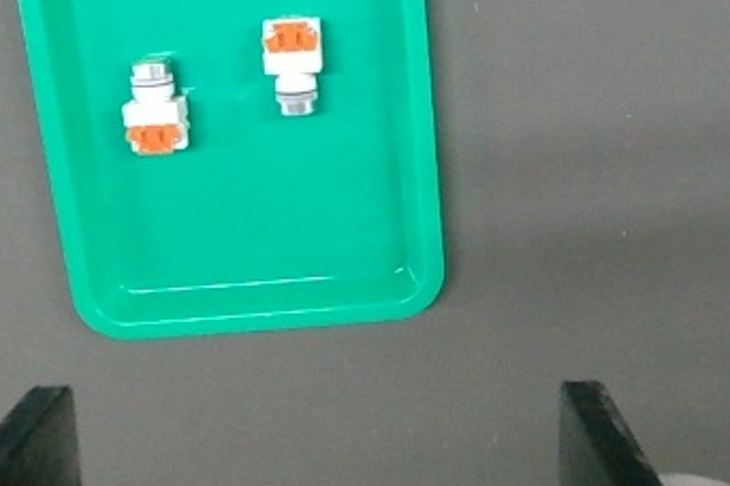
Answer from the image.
1. Does the green tray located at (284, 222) lie closer than 800 millimetres to the tips of the claw? (yes/no)
yes
